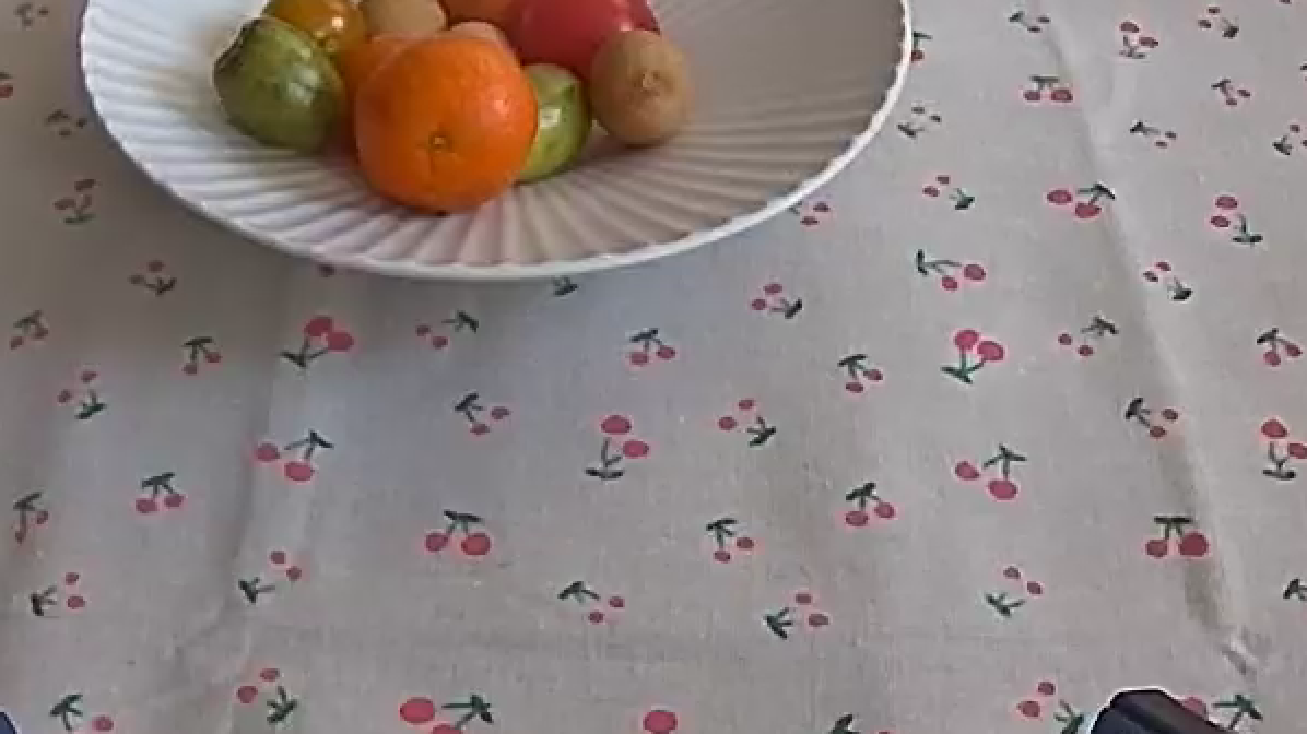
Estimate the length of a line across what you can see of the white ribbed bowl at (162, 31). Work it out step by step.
True size ≈ 21.4 cm
Edges: (79, 41), (912, 41)
Size in pixels = 912 - 79 = 833 px
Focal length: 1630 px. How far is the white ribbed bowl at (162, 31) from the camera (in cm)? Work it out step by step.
Distance from the camera = focal length · true size / size in pixels = 1630 · 21.4 / 833 = 41.9 cm
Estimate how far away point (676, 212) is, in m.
0.376
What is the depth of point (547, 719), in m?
0.312
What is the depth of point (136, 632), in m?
0.329
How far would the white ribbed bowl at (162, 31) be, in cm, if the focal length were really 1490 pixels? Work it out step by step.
Distance from the camera = focal length · true size / size in pixels = 1490 · 21.4 / 833 = 38.3 cm
